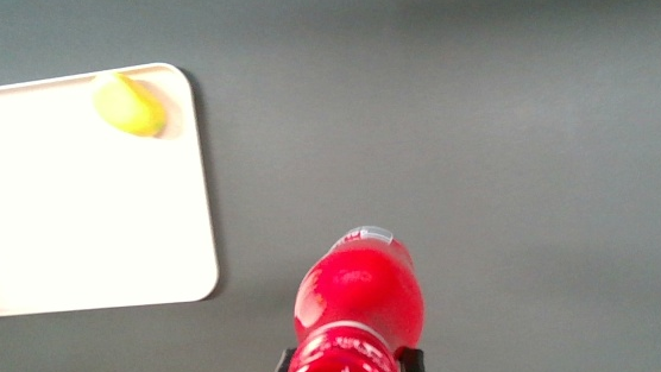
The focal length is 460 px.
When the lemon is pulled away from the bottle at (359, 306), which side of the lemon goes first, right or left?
Left

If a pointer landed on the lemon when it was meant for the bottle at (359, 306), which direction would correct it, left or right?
Right

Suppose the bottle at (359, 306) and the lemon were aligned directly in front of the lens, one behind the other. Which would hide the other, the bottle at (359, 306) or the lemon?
The bottle

